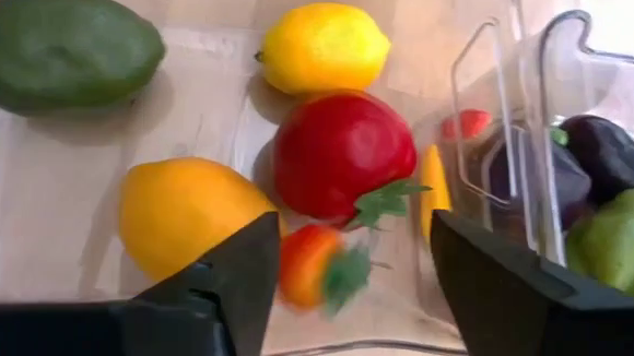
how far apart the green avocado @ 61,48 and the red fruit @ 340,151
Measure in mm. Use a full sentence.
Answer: The 3D distance between the green avocado @ 61,48 and the red fruit @ 340,151 comes to 119 millimetres.
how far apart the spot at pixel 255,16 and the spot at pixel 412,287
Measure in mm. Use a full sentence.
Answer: The 3D distance between the spot at pixel 255,16 and the spot at pixel 412,287 comes to 193 millimetres.
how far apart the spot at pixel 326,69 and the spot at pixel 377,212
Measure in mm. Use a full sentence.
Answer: The 3D distance between the spot at pixel 326,69 and the spot at pixel 377,212 comes to 74 millimetres.
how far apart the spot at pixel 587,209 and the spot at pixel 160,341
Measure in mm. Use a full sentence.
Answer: The 3D distance between the spot at pixel 587,209 and the spot at pixel 160,341 comes to 243 millimetres.
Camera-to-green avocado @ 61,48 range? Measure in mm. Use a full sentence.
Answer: The distance from the camera to the green avocado @ 61,48 is 139 millimetres.
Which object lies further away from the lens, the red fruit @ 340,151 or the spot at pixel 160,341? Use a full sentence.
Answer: Seen from the camera, of the red fruit @ 340,151 and the spot at pixel 160,341 the further one is the red fruit @ 340,151.
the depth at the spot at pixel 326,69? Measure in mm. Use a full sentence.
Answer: Measured from the camera, the spot at pixel 326,69 is 174 millimetres away.
